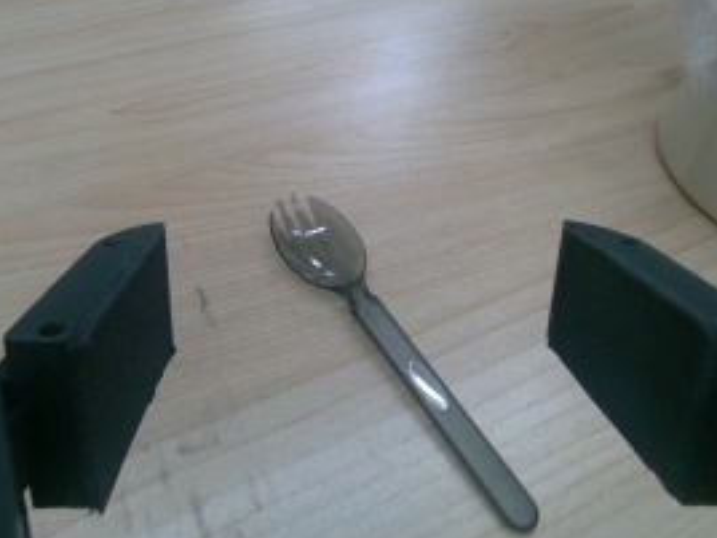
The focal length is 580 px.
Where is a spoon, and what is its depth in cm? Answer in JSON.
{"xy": [319, 247], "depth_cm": 22.5}
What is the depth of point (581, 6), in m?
0.37
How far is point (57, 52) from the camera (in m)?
0.31
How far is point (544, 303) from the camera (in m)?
0.22
